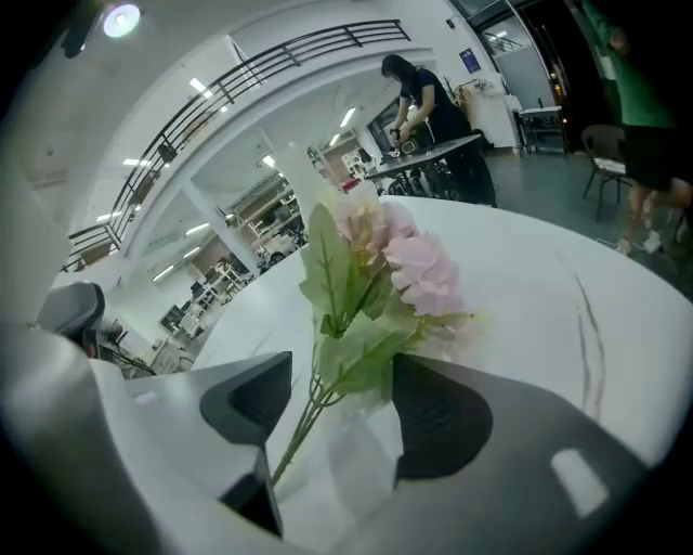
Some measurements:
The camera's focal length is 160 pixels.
Compute the depth of the spot at pixel (476, 226) in camera coordinates. A rough figure will do. -> 171 millimetres
Using depth, how far is the spot at pixel (237, 255) from the spot at pixel (310, 126)? A rough figure will do. -> 3529 millimetres
Please estimate how far the spot at pixel (450, 196) lies from the spot at pixel (251, 309). A rough figure will do. -> 2162 millimetres
